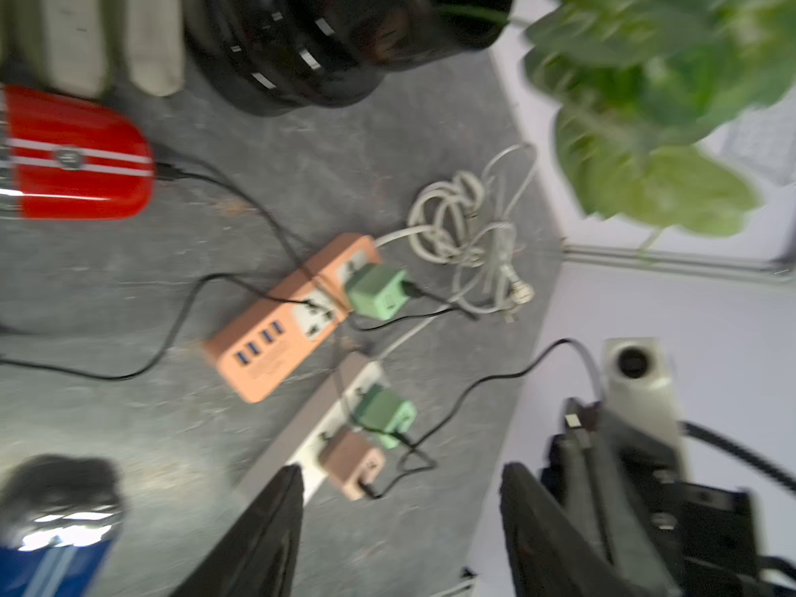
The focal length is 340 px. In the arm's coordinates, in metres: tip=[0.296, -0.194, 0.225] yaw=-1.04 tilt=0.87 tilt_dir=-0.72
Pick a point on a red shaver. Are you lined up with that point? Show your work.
Red shaver: pixel (77, 157)
Where the gripper would land if lowered straight down: (169, 322)
Error right in the image ≈ -0.035 m
Error up in the image ≈ 0.093 m
Image right, in the arm's axes = (cos(yaw), sin(yaw)) = (cos(-1.04), sin(-1.04)) = (0.506, -0.862)
Image up, in the arm's axes = (-sin(yaw), cos(yaw)) = (0.862, 0.506)
Move = error right × image right + error up × image up = -0.035 × (0.506, -0.862) + 0.093 × (0.862, 0.506) = (0.062, 0.077) m
Goal = tip + move = (0.296, -0.194) + (0.062, 0.077) = (0.358, -0.117) m
Distance to move = √(0.062² + 0.077²) = 0.099 m
Lined up (within 0.02 m)? 0.099 ≥ 0.02, so no
